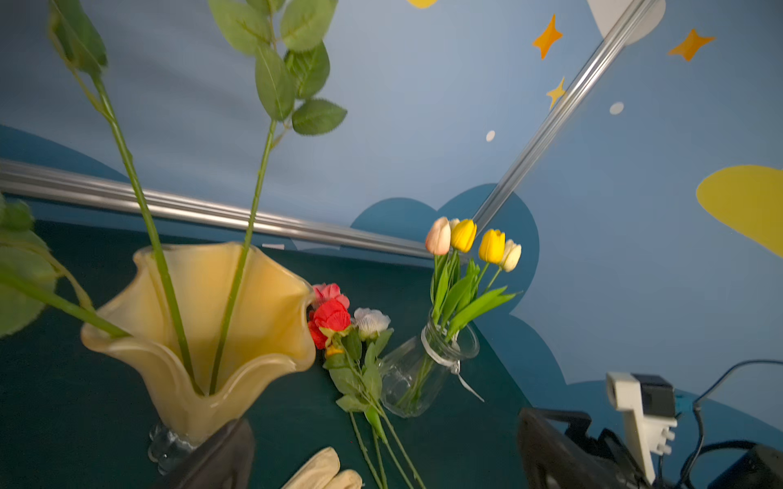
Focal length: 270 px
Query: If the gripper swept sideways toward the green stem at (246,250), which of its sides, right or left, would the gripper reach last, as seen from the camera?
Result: left
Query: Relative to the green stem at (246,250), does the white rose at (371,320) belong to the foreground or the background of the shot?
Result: the background
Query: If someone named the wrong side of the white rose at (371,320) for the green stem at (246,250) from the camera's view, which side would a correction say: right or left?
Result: left
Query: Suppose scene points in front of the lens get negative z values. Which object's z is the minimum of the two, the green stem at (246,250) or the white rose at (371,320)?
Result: the white rose
